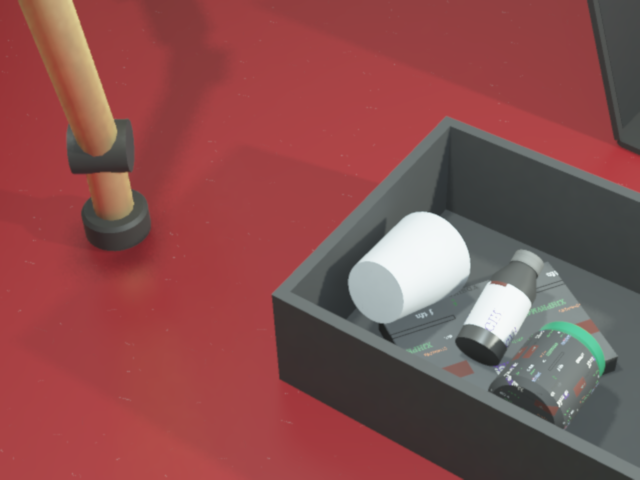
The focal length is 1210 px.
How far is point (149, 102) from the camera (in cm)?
147.1
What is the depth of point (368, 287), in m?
1.117
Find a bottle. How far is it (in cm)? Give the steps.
Position in the image: (500, 310)
Edge pixels: (472, 359), (532, 254)
Apparent size = sqrt((532 - 472)^2 + (359 - 254)^2) = 121 px
True size ≈ 11.4 cm
Distance from the camera = focal length * true size / apparent size = 1210 * 11.4 / 121 = 114.0 cm
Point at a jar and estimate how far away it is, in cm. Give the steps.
Position in the image: (552, 373)
Edge pixels: (520, 348), (588, 398)
Apparent size = sqrt((588 - 520)^2 + (398 - 348)^2) = 84 px
True size ≈ 7.1 cm
Distance from the camera = focal length * true size / apparent size = 1210 * 7.1 / 84 = 102.3 cm
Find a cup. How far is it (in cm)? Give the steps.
Position in the image: (410, 268)
Edge pixels: (367, 316), (455, 230)
Apparent size = sqrt((455 - 367)^2 + (316 - 230)^2) = 123 px
True size ≈ 11.7 cm
Distance from the camera = focal length * true size / apparent size = 1210 * 11.7 / 123 = 115.1 cm
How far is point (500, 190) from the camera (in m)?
1.246
